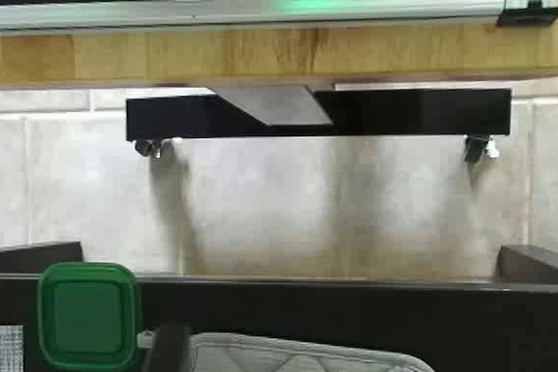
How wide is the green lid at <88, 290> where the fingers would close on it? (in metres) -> 0.088 metres
